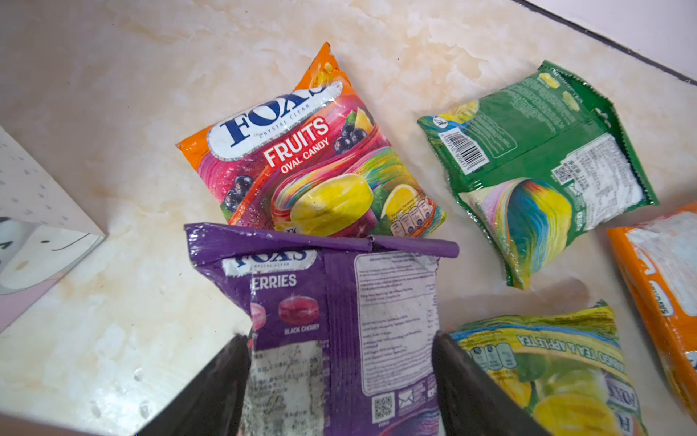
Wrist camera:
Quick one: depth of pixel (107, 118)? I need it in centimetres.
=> Looks like 18.8cm.
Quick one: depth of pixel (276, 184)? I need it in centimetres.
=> Looks like 15.4cm.
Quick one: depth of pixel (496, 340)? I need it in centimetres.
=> Looks like 15.0cm.
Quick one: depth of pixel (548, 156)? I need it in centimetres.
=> Looks like 18.0cm.
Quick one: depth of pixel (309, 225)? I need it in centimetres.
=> Looks like 14.8cm.
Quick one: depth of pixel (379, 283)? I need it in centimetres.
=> Looks like 11.1cm.
